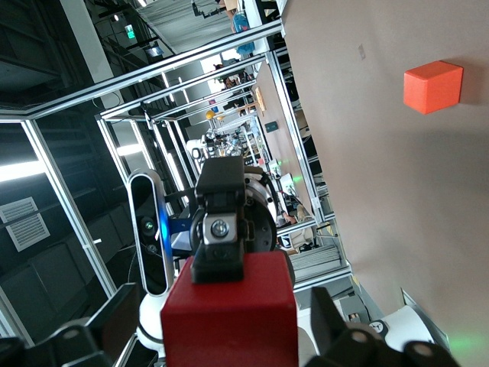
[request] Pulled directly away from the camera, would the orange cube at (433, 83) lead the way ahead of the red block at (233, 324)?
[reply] Yes
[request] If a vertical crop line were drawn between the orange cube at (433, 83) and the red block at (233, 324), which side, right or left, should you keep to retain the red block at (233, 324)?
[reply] Left
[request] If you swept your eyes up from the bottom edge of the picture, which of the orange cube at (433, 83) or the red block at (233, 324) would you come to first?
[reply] The red block
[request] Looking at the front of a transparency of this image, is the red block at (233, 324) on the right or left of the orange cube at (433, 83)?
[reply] Left
